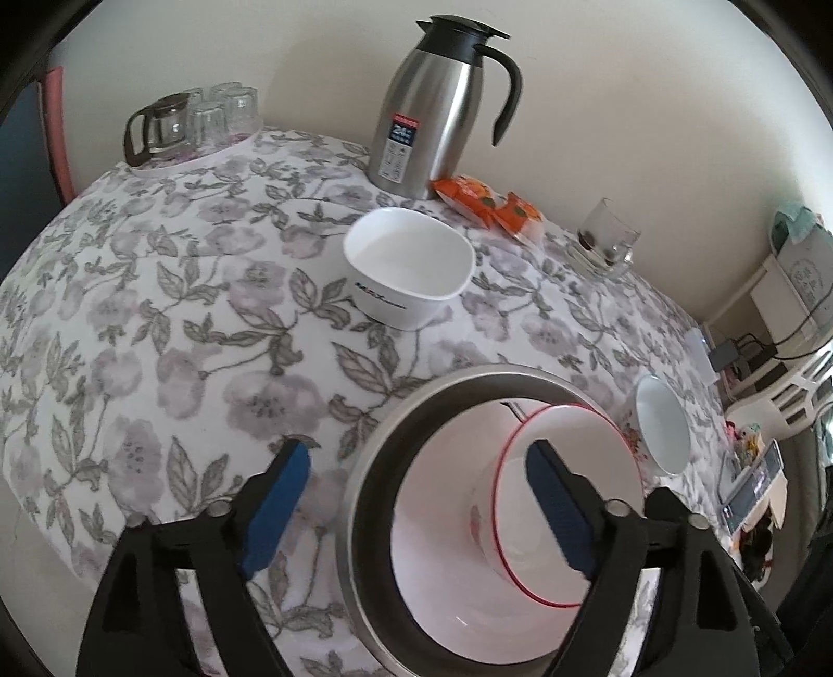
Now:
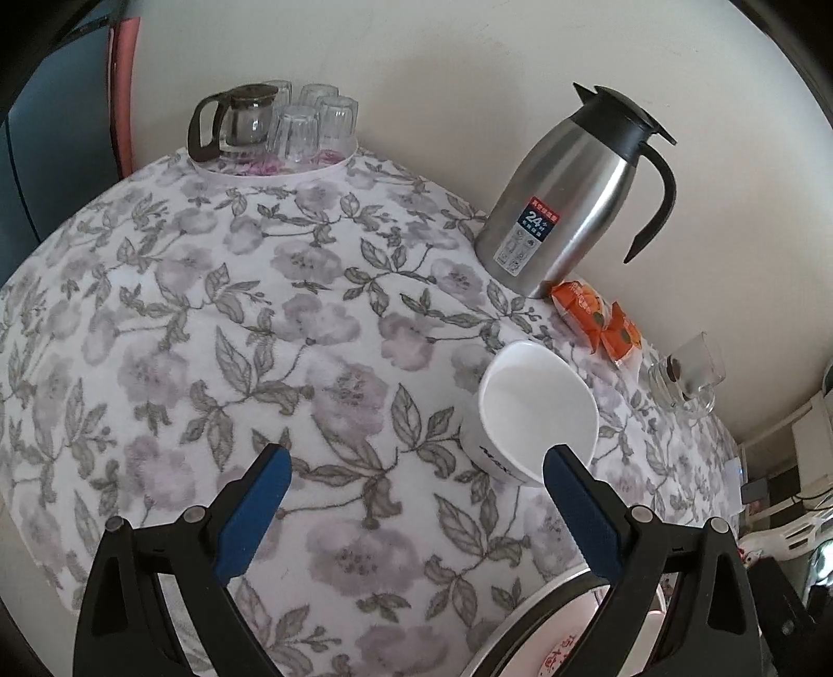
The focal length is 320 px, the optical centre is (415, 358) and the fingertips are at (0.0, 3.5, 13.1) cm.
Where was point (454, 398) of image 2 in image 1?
[346, 272]
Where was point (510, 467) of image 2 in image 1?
[389, 293]
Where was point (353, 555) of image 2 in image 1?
[262, 400]
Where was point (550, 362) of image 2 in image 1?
[416, 219]
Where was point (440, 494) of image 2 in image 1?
[337, 342]
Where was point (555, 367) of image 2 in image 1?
[423, 222]
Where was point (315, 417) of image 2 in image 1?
[230, 301]
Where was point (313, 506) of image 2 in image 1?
[229, 365]
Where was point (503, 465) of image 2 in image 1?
[382, 295]
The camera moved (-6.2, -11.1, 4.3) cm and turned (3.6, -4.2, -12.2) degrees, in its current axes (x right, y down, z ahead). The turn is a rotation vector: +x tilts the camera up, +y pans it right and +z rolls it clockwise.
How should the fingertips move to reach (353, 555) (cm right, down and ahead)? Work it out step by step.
In image 1: (262, 400)
Lens distortion: too large to triangulate
Estimated depth ≈ 18.5 cm
Right of the camera ≈ -4.2 cm
Down from the camera ≈ 13.4 cm
From the fingertips = (right, down, depth) - fingertips = (-4.2, 13.4, 18.5) - (0.0, 3.5, 13.1) = (-4.2, 9.9, 5.4) cm
Between the fingers? no
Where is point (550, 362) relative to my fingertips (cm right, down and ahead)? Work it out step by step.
In image 1: (416, 219)
Lens distortion: too large to triangulate
Estimated depth ≈ 25.3 cm
Right of the camera ≈ 11.4 cm
Down from the camera ≈ 0.4 cm
From the fingertips = (right, down, depth) - fingertips = (11.4, 0.4, 25.3) - (0.0, 3.5, 13.1) = (11.4, -3.1, 12.2) cm
Between the fingers? no
